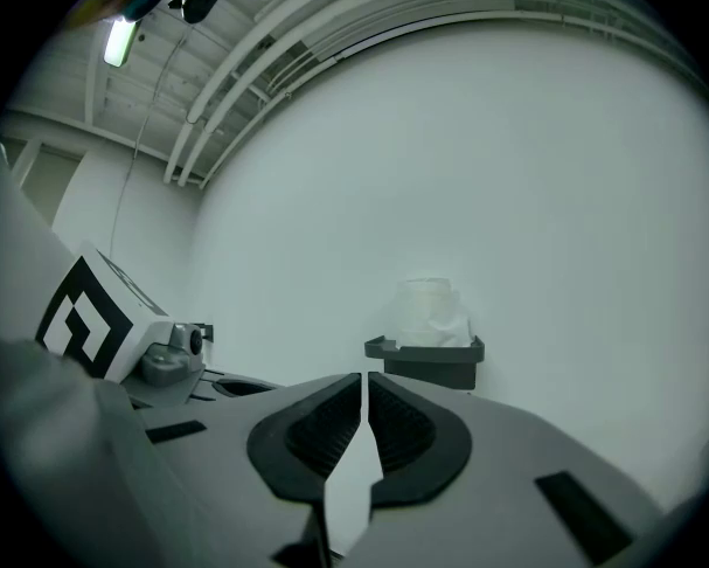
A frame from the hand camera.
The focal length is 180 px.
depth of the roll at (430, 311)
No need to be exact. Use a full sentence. Measured from the camera, the roll at (430, 311) is 22 centimeters away.
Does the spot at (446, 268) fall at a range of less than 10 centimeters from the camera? no
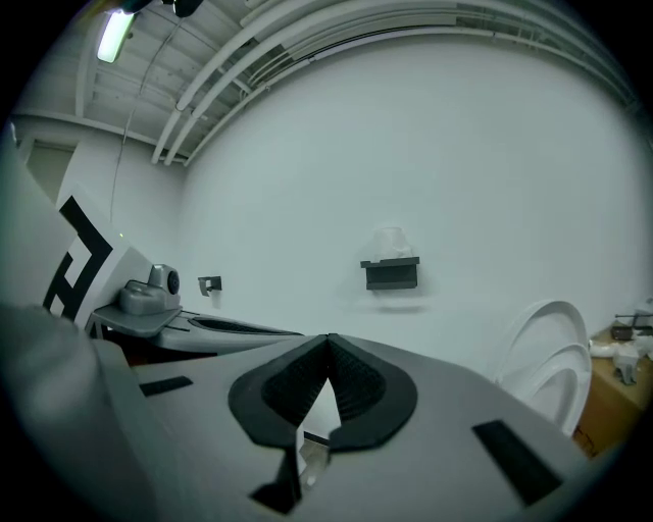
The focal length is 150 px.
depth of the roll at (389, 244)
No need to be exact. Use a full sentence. Measured from the camera, the roll at (389, 244) is 42 centimeters away.
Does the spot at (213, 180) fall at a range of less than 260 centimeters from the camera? yes
